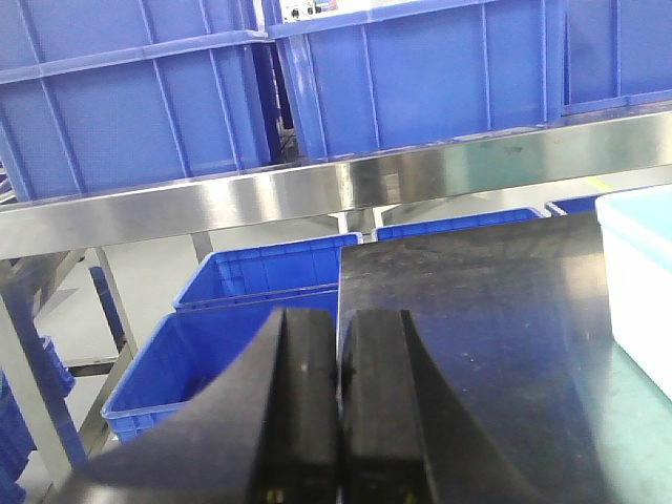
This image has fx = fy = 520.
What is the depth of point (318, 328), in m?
0.11
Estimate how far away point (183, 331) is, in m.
1.07
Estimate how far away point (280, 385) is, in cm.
9.0
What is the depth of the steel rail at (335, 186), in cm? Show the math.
Real size: about 5.6 cm
Opposite edges: (332, 163), (339, 211)
Size in pixels = sqrt((339 - 332)^2 + (211 - 163)^2) = 49 px
Distance = focal length * real size / size in pixels = 520 * 5.6 / 49 = 59.4 cm
